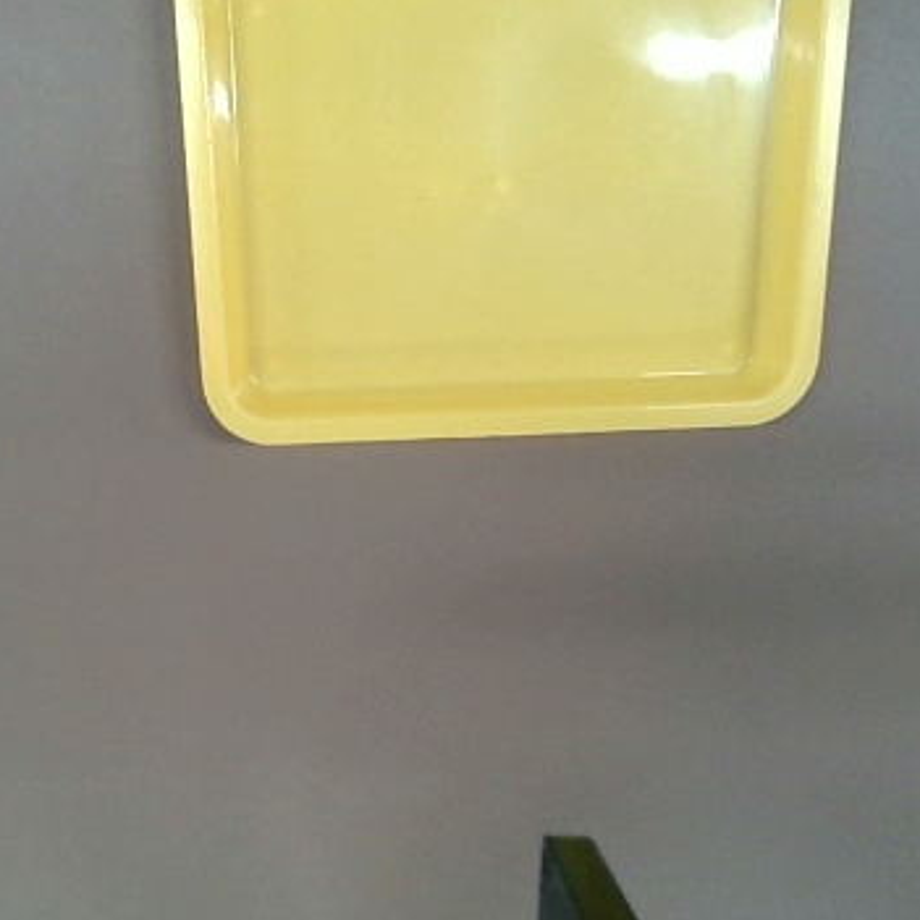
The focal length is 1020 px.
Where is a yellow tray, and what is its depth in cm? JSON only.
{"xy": [512, 145], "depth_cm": 54.1}
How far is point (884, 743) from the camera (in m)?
0.633
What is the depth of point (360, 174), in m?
0.546
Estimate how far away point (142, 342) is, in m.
0.570
